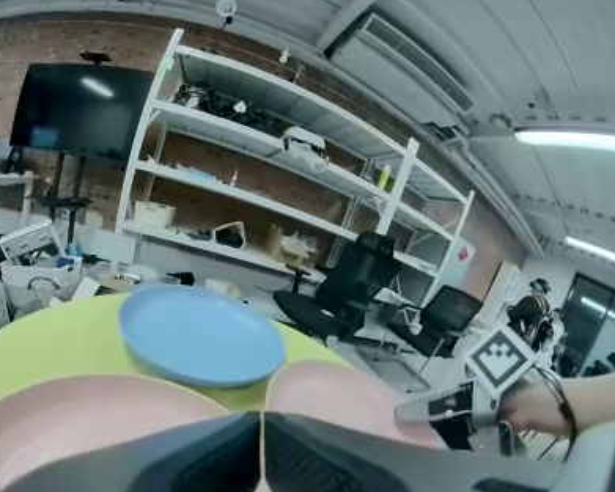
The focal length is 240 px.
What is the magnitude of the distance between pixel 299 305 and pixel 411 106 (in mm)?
2362

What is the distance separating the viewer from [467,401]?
0.23m

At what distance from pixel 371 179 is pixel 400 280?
1.28 m

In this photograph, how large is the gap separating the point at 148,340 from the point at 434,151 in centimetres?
356.8

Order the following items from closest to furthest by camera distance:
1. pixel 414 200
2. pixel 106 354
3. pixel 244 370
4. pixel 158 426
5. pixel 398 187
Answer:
pixel 158 426 → pixel 106 354 → pixel 244 370 → pixel 398 187 → pixel 414 200

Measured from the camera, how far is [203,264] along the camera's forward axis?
2.17 meters

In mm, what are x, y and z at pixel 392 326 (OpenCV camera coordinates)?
(795, 704, 2076)

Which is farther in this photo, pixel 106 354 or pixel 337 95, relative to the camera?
pixel 337 95

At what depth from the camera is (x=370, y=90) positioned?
90.41 inches

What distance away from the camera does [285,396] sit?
0.26 metres

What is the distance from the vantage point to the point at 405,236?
2960mm

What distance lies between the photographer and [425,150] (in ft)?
9.57

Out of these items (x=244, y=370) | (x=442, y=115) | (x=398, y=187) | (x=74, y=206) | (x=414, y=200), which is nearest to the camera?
(x=244, y=370)

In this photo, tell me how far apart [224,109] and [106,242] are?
63.74 inches

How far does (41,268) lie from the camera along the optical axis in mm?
650

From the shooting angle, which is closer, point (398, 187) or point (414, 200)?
point (398, 187)

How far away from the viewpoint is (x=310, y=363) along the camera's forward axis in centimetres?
31.7

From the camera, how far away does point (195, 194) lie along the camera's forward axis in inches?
80.83

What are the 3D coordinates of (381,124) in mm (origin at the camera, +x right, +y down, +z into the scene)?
(832, -1346, 2600)

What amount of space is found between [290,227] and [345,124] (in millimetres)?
1066

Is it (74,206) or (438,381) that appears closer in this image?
(74,206)

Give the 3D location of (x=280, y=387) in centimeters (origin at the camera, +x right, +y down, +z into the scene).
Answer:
(-2.9, 17.7, 26.2)

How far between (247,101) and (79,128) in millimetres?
1404
